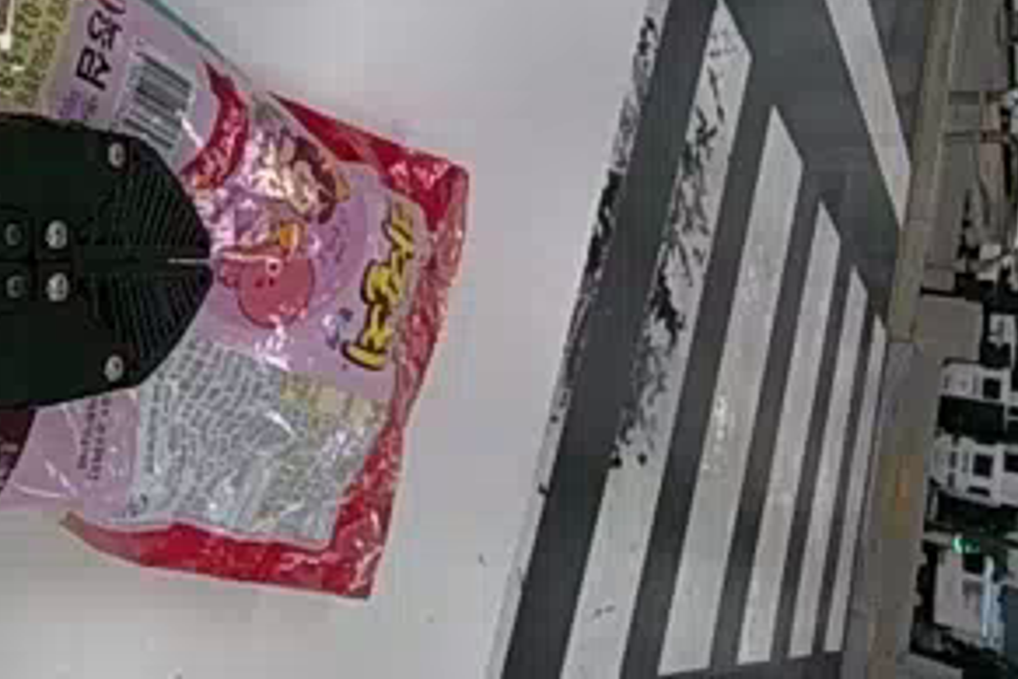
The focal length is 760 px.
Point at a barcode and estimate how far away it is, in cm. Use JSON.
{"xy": [159, 89], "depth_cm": 20.1}
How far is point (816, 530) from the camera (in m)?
4.310
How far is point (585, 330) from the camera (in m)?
2.041
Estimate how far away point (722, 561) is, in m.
3.045
